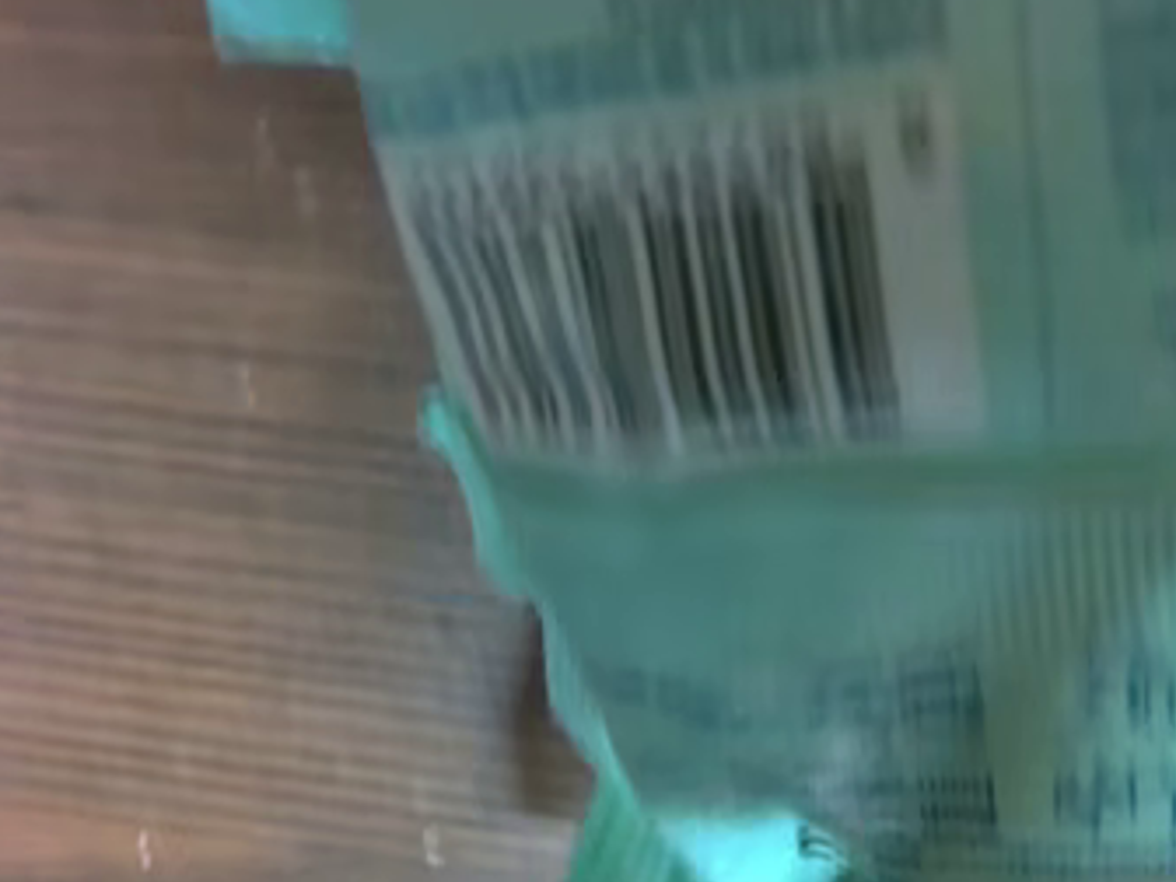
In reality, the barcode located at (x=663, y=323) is 1.5 cm wide.
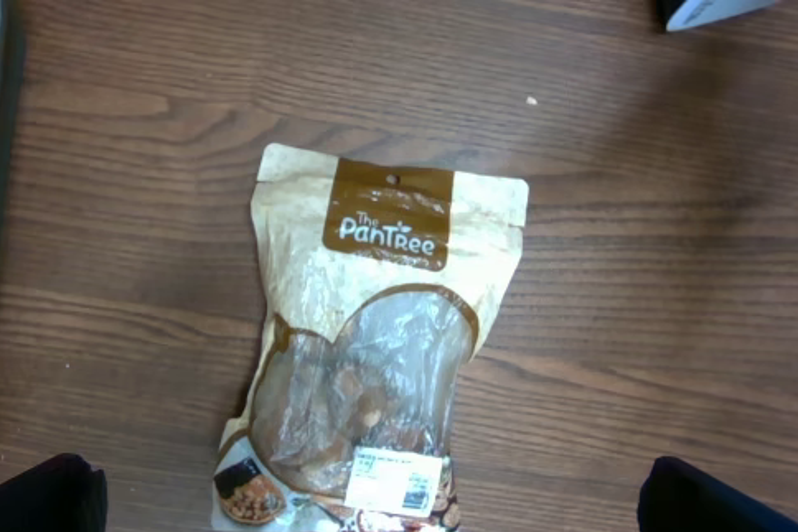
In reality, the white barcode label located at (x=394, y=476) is 3.5 cm wide.
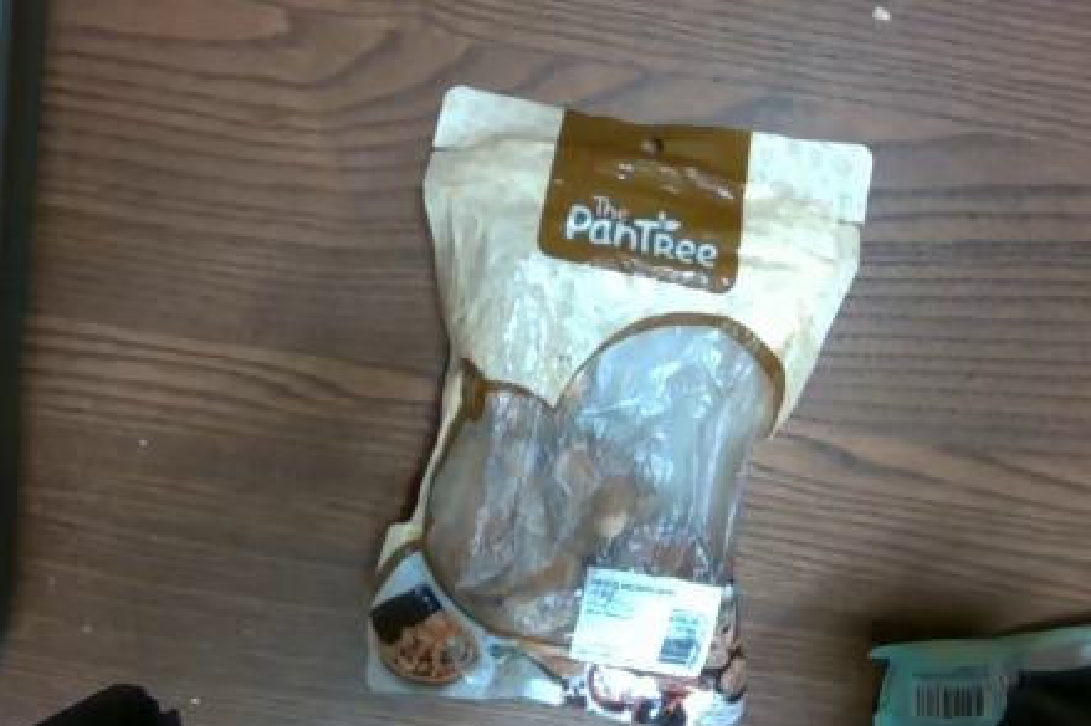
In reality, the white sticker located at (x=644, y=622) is 4.9 cm wide.
